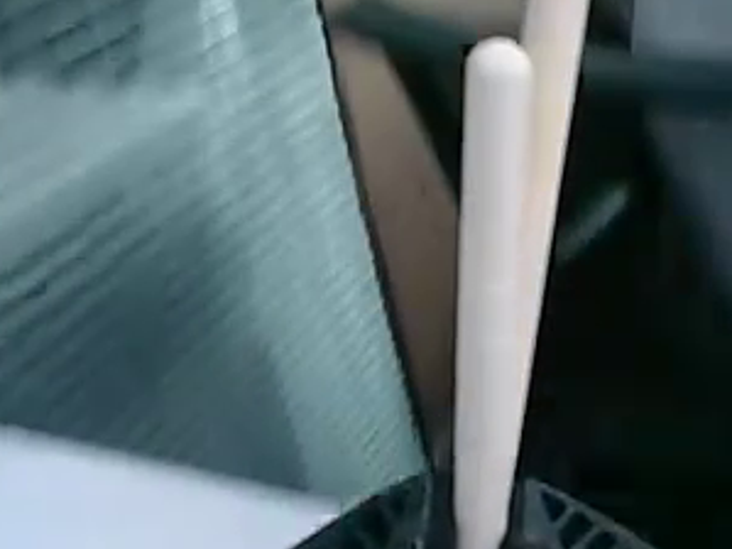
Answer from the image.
<question>Seen from the camera, which is farther off, the spot at [287, 530] or the upright chopstick @ [495, 341]?</question>
<answer>spot at [287, 530]</answer>
<question>what is distance between the spot at [290, 520] and the upright chopstick @ [495, 341]
In centimetres, please. Leave out the unit.</question>
<answer>44.6</answer>
<question>Of the spot at [219, 506] and the spot at [446, 236], which is a longer way from the camera?</question>
<answer>spot at [446, 236]</answer>
<question>How far away from the viewer does the spot at [224, 437] sit? In centimetres, please. Leave out the unit.</question>
<answer>109.1</answer>
<question>The spot at [343, 229] is how far from the camera? In centimetres, please. Leave out the unit.</question>
<answer>118.5</answer>
<question>what's the real distance the spot at [343, 229] to the spot at [224, 437]
In centimetres, please. Leave out the unit.</question>
<answer>25.2</answer>
<question>The spot at [287, 530] is how far from the spot at [446, 236]? In centimetres, please. Leave out the unit.</question>
<answer>70.9</answer>
